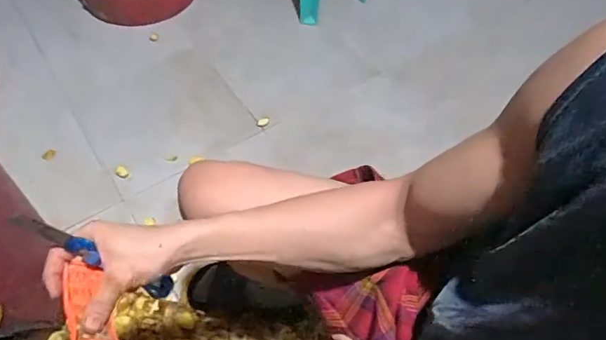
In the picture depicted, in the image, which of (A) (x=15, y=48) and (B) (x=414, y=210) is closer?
(B) (x=414, y=210)

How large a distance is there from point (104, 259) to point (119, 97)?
1005 mm

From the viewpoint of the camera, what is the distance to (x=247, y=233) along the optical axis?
1.447 feet

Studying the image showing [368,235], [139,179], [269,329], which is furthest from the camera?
[139,179]

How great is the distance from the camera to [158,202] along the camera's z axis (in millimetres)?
1074

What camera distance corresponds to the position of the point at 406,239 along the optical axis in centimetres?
46.2

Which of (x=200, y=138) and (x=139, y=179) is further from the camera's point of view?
(x=200, y=138)

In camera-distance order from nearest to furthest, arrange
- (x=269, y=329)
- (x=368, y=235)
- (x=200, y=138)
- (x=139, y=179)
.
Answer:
(x=368, y=235) → (x=269, y=329) → (x=139, y=179) → (x=200, y=138)

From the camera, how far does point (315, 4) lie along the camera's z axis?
157.6 cm

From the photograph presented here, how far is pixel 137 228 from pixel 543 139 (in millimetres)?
353

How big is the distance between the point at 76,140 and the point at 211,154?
397 millimetres

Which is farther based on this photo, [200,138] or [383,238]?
[200,138]

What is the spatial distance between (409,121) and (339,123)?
0.665 ft

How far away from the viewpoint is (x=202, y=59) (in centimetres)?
146.0

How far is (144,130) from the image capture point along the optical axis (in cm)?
130.7

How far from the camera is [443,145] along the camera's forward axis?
1345 mm

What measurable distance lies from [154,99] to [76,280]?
95.8 centimetres

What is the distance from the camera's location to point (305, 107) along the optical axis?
1.309 meters

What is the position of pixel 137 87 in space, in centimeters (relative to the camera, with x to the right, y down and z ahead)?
(-48.4, -23.9, 131.3)

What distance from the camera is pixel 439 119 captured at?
1338 mm

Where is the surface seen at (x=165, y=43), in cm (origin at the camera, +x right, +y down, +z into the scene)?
(-42.0, -38.5, 138.5)

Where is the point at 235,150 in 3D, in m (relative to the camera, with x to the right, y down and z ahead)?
(-0.191, -0.054, 1.264)

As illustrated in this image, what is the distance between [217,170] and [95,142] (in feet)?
2.985
